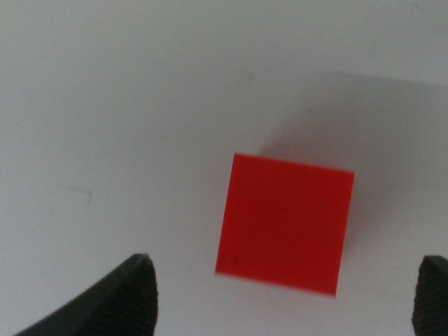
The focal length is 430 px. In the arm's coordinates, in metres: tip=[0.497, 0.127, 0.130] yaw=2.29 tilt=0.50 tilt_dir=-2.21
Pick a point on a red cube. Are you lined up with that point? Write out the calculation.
Red cube: pixel (285, 225)
Spot straight below the gripper: (291, 272)
Gap right in the image ≈ -0.003 m
Gap up in the image ≈ 0.018 m
Image right, in the arm's axes = (cos(yaw), sin(yaw)) = (cos(2.29), sin(2.29)) = (-0.659, 0.752)
Image up, in the arm's axes = (-sin(yaw), cos(yaw)) = (-0.752, -0.659)
Move = gap right · image right + gap up · image up = -0.003 · (-0.659, 0.752) + 0.018 · (-0.752, -0.659) = (-0.012, -0.014) m
Target = tip + move = (0.497, 0.127) + (-0.012, -0.014) = (0.485, 0.113) m
Length of the move = √((-0.012)² + (-0.014)²) = 0.018 m
Lined up (within 0.02 m)? 0.018 < 0.02, so yes
